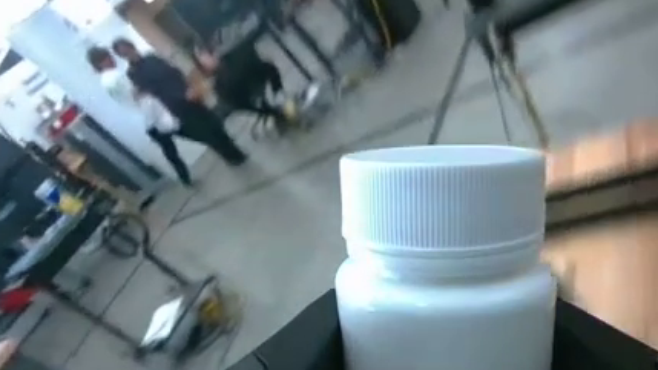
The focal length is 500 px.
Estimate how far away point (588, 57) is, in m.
2.563
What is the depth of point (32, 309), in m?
3.700
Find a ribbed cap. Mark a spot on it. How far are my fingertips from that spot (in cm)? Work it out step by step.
Where the fingertips would meet: pixel (441, 312), depth ≈ 11.0 cm
Ribbed cap: pixel (440, 200), depth ≈ 7.3 cm
Ahead = object depth - fingertip depth = 7.3 - 11.0 = -3.7 cm
Right of the fingertips ≈ -0.3 cm
Down from the fingertips ≈ -2.3 cm
Distance = sqrt(ahead^2 + right^2 + down^2) = sqrt((-3.7)^2 + (-0.3)^2 + (-2.3)^2) = 4.4 cm
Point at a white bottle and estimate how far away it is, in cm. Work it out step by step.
Position in the image: (444, 277)
Edge pixels: (341, 321), (552, 321)
Span in pixels = 552 - 341 = 211 px
Actual span ≈ 3.5 cm
Depth = focal length * actual span / span in pixels = 500 * 3.5 / 211 = 8.3 cm
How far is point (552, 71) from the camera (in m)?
2.680
